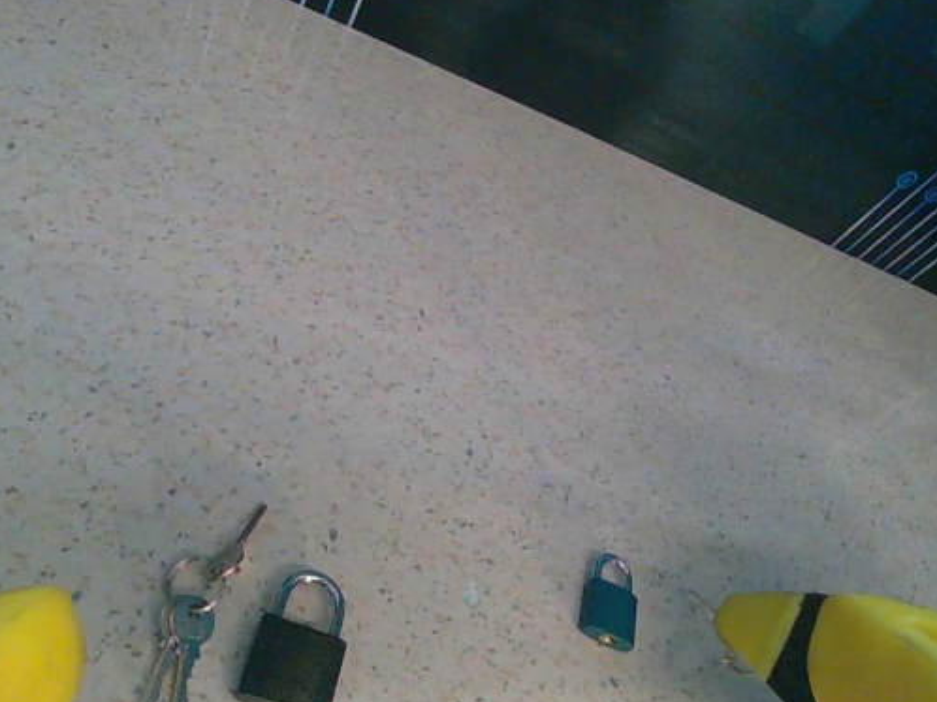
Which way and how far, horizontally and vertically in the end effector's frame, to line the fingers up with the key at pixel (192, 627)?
left: 8.4 cm / down: 11.8 cm
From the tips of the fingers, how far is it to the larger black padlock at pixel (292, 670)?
17.4 cm
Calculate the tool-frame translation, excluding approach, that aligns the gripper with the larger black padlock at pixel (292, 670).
left: 5.0 cm / down: 13.1 cm
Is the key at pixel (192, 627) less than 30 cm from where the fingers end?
yes
